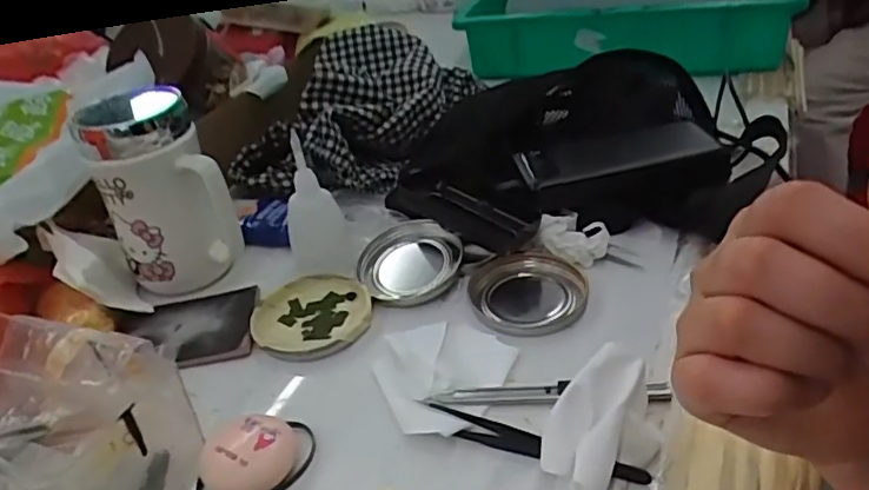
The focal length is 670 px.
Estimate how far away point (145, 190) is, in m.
0.442
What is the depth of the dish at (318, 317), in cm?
45.7
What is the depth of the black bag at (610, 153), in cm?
55.7
